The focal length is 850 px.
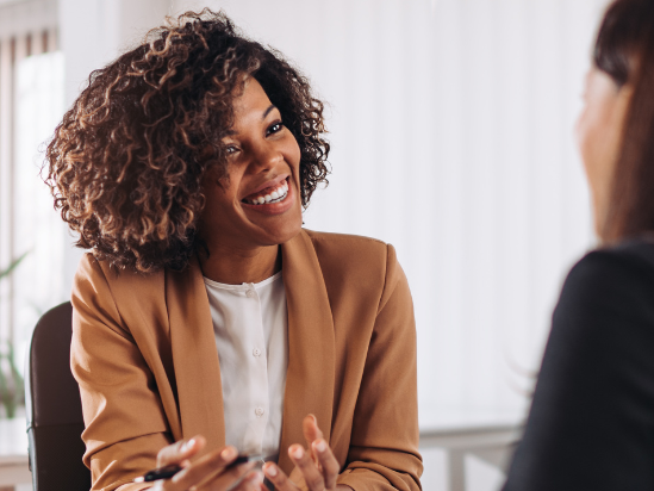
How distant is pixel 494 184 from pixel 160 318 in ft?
7.08

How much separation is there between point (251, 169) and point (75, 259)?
2794 mm

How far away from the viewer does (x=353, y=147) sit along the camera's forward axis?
3.66 metres

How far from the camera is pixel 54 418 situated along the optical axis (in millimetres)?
1443

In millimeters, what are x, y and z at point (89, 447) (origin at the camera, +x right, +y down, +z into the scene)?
(-360, 307, 1294)

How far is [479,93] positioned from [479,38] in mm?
224

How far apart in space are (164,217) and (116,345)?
0.73 feet

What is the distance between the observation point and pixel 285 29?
3.92 meters

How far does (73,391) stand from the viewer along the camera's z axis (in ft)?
4.80

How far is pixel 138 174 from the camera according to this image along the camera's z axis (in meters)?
1.49

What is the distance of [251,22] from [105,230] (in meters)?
2.75

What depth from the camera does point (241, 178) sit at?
146 centimetres

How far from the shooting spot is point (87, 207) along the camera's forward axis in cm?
148

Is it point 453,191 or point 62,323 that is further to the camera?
point 453,191

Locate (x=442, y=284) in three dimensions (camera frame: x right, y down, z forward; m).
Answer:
(0.47, 0.16, 3.43)

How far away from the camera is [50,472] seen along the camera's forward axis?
1.41 metres

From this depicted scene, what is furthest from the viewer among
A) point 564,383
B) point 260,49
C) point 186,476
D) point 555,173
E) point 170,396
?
point 555,173

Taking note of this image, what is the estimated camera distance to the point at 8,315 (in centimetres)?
441

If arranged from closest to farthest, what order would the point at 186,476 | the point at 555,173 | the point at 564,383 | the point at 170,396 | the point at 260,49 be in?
1. the point at 564,383
2. the point at 186,476
3. the point at 170,396
4. the point at 260,49
5. the point at 555,173

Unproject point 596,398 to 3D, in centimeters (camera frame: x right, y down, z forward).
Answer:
(15, 9, 48)

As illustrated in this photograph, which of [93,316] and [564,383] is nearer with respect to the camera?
[564,383]

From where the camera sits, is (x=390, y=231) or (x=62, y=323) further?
(x=390, y=231)

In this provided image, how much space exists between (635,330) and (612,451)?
0.07 m
